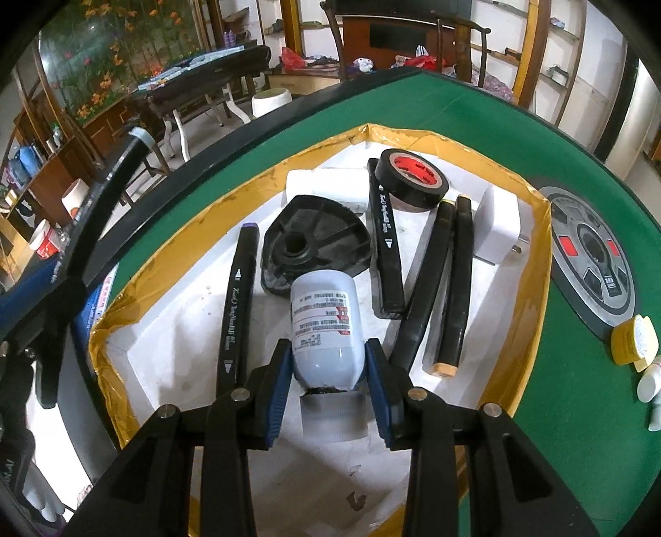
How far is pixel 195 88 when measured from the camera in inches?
38.89

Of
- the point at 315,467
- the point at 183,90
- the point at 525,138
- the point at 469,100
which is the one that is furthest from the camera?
the point at 183,90

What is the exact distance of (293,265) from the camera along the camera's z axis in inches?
5.38

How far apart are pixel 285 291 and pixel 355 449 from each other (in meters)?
0.095

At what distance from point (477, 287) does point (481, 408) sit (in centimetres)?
10.5

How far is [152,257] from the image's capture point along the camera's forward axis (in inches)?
4.96

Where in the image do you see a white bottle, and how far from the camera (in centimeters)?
(324, 318), 10.9 centimeters

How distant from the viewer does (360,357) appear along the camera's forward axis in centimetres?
10.4

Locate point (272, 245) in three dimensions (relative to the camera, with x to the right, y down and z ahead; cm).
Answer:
(-3.4, -1.9, 14.5)

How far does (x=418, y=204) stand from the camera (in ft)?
0.583

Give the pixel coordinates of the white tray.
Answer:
[174, 355]

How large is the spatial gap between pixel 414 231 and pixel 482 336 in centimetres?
8.8

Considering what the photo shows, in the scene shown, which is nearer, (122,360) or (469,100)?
(122,360)

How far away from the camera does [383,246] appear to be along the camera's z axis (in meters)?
0.154

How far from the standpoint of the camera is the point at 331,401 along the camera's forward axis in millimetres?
93

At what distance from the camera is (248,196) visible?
16.4cm

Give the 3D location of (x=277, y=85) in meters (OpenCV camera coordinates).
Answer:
(-0.523, -1.893, 1.946)

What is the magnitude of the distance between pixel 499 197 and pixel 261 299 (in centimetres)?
17.5

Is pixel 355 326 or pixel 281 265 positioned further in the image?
pixel 281 265
